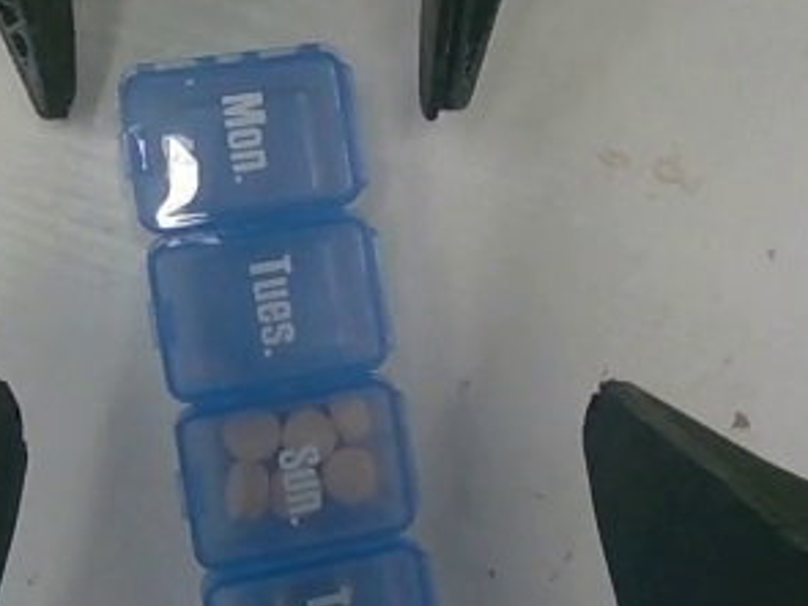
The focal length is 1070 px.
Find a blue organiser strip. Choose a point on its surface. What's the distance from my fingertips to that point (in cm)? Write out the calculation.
Where the fingertips would meet: at (306, 405), depth ~ 14.9 cm
Blue organiser strip: at (242, 149), depth ~ 17.8 cm
Ahead = object depth - fingertip depth = 17.8 - 14.9 = 2.9 cm
Right of the fingertips ~ -1.1 cm
Down from the fingertips ~ -3.9 cm
Total distance = sqrt(ahead**2 + right**2 + down**2) = sqrt(2.9**2 + (-1.1)**2 + (-3.9)**2) = 5.0 cm
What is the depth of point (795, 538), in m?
0.090
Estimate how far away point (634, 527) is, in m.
0.131
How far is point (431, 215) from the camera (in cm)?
20.8
